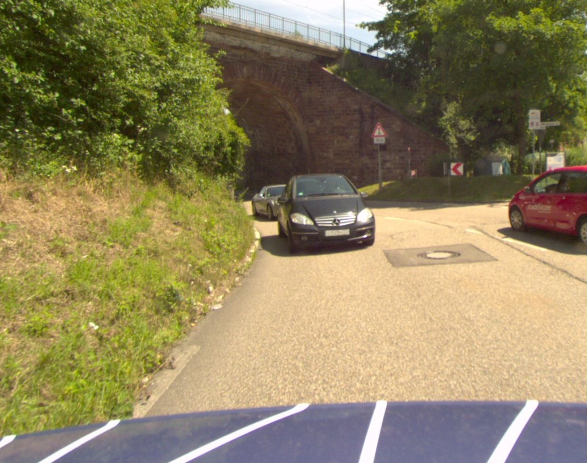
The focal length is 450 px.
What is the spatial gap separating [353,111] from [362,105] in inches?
27.6

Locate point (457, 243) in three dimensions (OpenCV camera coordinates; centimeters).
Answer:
(366, 29, 939)

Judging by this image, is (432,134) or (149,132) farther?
(432,134)

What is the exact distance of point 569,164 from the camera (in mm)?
18387

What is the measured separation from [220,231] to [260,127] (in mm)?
25062

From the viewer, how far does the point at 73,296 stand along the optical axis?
183 inches

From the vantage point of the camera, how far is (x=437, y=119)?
81.2 ft

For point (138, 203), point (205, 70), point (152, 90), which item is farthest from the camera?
point (205, 70)

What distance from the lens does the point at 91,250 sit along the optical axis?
18.9 feet

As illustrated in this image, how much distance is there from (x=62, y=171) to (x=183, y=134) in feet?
11.5

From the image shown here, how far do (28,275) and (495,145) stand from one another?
25.8 meters

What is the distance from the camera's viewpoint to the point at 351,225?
8838mm

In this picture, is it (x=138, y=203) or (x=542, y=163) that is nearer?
(x=138, y=203)

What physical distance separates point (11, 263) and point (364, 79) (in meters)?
25.1

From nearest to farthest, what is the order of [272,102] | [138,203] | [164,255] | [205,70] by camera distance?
[164,255]
[138,203]
[205,70]
[272,102]

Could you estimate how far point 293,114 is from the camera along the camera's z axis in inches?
1104

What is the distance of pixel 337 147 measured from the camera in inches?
1075

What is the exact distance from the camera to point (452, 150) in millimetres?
24171

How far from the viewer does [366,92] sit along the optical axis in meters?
25.1

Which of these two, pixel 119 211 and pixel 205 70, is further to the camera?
pixel 205 70

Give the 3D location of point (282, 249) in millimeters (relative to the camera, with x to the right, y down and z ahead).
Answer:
(-129, 390, 10662)

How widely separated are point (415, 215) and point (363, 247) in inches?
283

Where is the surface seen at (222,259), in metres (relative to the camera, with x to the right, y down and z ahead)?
(-1.06, 0.43, 7.80)
